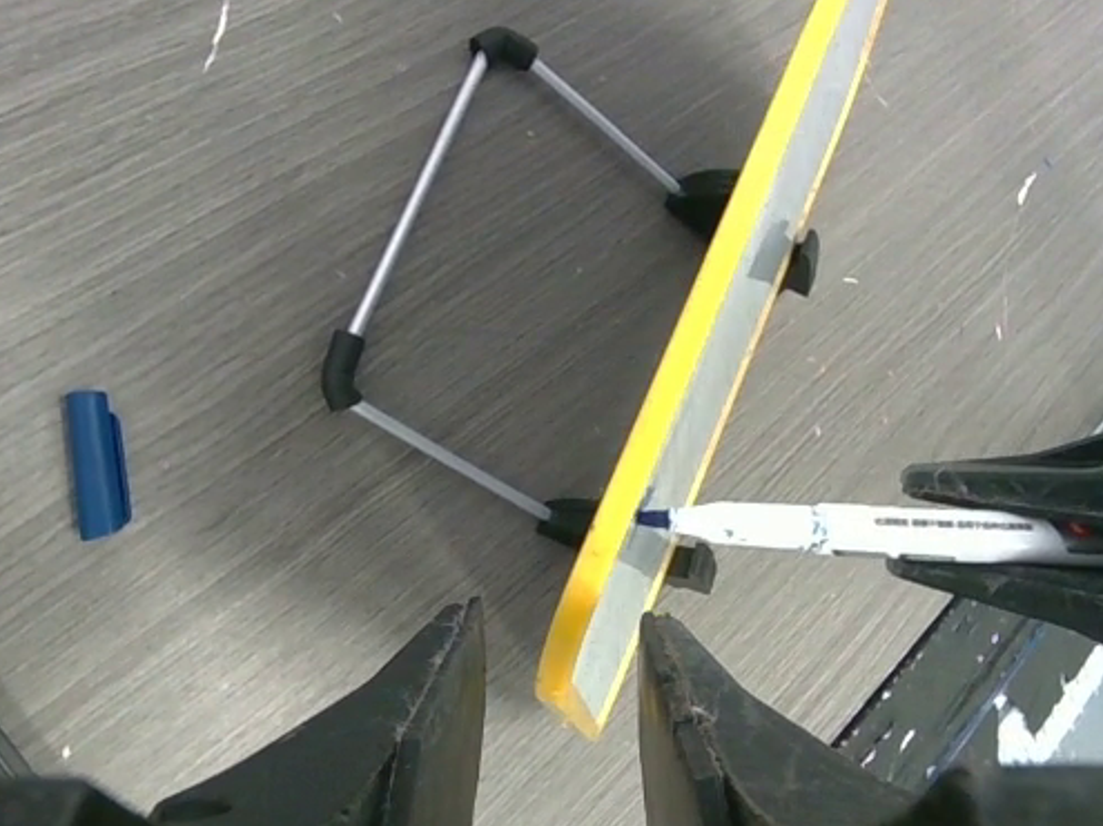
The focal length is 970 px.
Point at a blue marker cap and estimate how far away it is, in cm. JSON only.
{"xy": [96, 444], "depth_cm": 27.1}
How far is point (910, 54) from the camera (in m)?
0.49
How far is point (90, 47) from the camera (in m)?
0.28
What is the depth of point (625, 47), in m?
0.38
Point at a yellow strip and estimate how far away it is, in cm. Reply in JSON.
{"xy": [616, 517], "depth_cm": 16.3}
